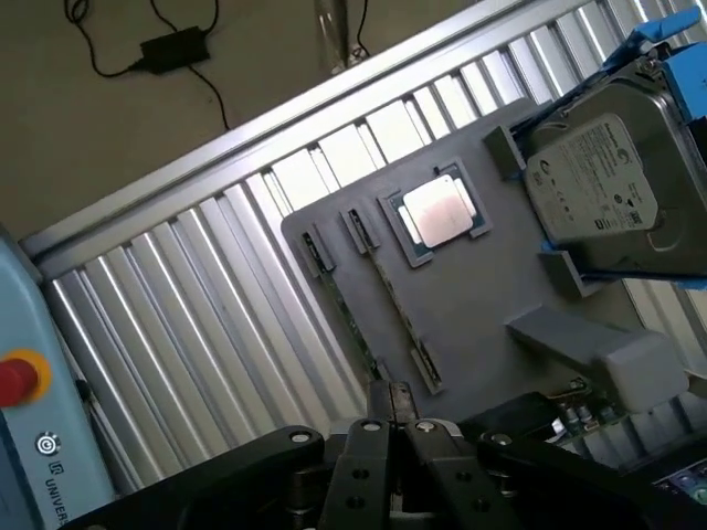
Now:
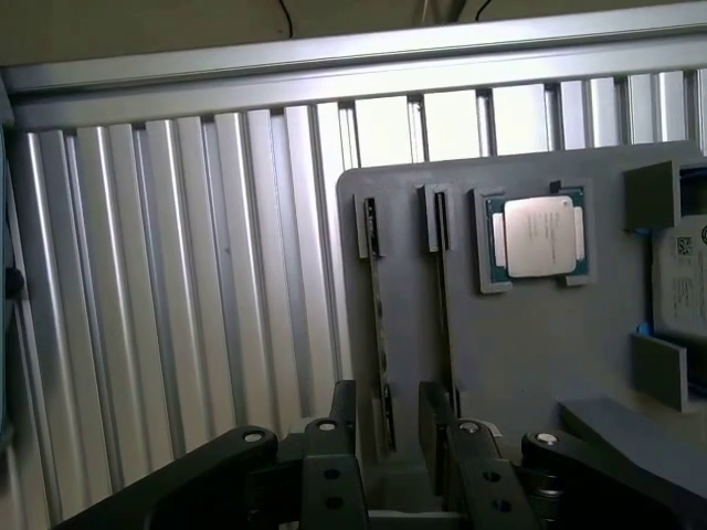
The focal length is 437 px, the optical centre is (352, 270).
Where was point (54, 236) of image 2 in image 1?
[98, 347]
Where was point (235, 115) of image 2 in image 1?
[191, 210]
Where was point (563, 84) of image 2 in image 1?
[416, 93]
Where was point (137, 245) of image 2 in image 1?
[158, 330]
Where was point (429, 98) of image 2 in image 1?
[324, 142]
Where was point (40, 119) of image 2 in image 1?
[57, 268]
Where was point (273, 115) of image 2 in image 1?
[218, 199]
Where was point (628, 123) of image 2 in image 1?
[474, 101]
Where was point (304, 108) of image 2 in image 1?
[237, 186]
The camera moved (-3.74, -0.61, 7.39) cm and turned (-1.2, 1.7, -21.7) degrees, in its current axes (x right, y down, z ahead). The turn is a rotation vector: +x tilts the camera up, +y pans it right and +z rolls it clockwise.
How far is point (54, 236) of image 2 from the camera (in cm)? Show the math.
Match in image 1: (98, 347)
Lens distortion: small
Corrected for the turn = (98, 347) rotated by (1.2, -1.7, 21.7) degrees = (72, 236)
Parallax in x = 72 - 54 = 18 px
Pixels from centre = 72 - 352 = -280 px
Depth = (focal length × move right - pixels from centre × move ahead) / parallax = (437 × (-3.74) - (-280) × 7.39) / 18 = (-1634.38 - (-2069.2)) / 18 = 434.82 / 18 = 24.2 cm
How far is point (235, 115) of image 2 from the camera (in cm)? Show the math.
Match in image 1: (191, 210)
Lens distortion: small
Corrected for the turn = (191, 210) rotated by (1.2, -1.7, 21.7) degrees = (212, 142)
Parallax in y = 142 - 115 = 27 px
Pixels from centre = 142 - 270 = -128 px
Depth = (focal length × move down - pixels from centre × move ahead) / parallax = (437 × (-0.61) - (-128) × 7.39) / 27 = (-266.57 - (-945.92)) / 27 = 679.35 / 27 = 25.2 cm
